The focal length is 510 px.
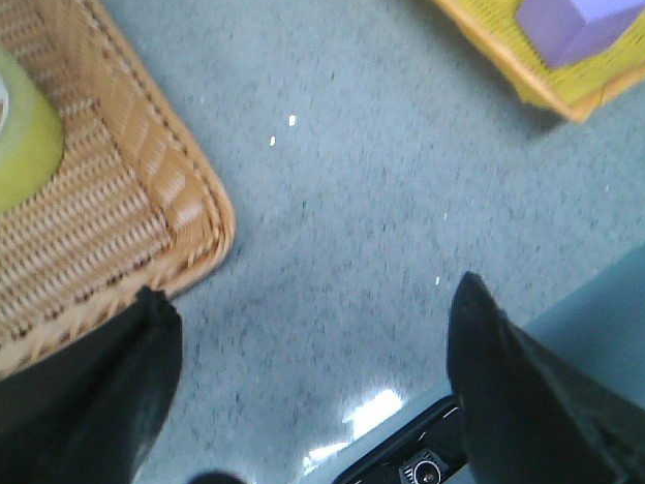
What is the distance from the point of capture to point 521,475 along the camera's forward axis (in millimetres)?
84

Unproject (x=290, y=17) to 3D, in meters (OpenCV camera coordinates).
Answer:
(-0.027, -0.192, 0.427)

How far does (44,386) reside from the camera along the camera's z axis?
74 mm

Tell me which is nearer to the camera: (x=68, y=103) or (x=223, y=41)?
(x=68, y=103)

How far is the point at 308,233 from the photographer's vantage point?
14.57 inches

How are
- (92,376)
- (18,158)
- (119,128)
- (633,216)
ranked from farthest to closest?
1. (633,216)
2. (119,128)
3. (18,158)
4. (92,376)

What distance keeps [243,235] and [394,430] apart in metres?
0.167

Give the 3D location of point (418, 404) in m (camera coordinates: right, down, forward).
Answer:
(0.063, 0.107, 0.340)

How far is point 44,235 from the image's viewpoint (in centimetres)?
34.5

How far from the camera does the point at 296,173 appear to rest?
15.12 inches

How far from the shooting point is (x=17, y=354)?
0.275 m

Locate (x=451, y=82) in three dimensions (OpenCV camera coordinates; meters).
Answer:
(0.107, -0.133, 0.416)

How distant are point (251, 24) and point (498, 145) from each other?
22.8cm

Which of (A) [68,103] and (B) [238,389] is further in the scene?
(A) [68,103]

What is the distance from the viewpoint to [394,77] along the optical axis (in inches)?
16.31

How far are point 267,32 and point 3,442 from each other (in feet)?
1.348

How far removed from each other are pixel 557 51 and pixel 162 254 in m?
0.335

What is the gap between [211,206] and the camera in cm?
30.1

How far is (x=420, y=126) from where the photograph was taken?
1.318ft

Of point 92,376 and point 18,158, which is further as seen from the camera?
point 18,158

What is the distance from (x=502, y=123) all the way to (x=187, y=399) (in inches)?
12.33

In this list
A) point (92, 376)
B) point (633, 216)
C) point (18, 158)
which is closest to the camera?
point (92, 376)

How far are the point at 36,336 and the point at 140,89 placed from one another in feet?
0.524
